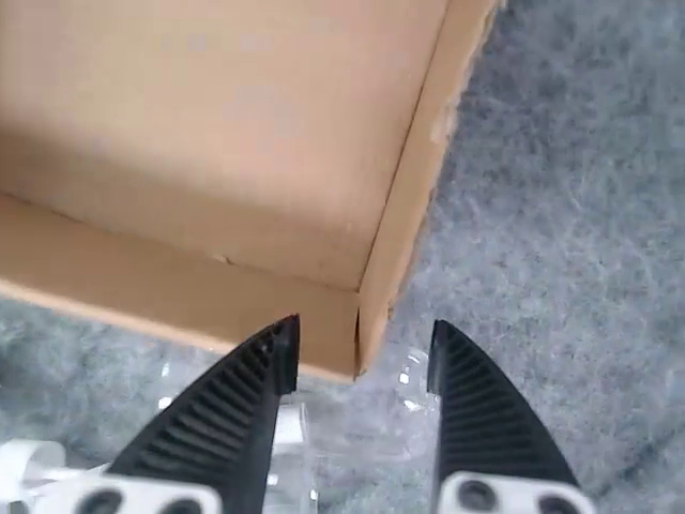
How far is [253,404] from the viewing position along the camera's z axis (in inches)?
3.91

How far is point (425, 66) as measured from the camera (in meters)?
0.17

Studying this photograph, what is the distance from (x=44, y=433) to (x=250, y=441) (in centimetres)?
16.1

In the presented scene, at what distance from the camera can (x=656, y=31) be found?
15.7cm

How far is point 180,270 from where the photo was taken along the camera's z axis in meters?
0.17

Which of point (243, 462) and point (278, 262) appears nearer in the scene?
point (243, 462)

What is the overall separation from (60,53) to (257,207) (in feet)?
0.28

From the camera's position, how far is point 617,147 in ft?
0.55

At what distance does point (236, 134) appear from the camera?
0.565 feet

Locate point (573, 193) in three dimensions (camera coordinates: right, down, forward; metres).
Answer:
(0.078, -0.023, 0.170)

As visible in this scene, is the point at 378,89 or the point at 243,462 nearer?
the point at 243,462

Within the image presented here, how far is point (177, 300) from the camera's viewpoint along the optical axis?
0.15 meters

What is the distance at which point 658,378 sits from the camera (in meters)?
0.19

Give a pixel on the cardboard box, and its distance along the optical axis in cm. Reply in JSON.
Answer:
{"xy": [412, 205], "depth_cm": 13.6}

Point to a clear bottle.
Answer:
[353, 421]

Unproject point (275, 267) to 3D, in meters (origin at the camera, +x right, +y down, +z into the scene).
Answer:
(-0.030, 0.004, 0.185)

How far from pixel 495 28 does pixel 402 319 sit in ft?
0.35

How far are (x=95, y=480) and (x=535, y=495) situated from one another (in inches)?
2.69
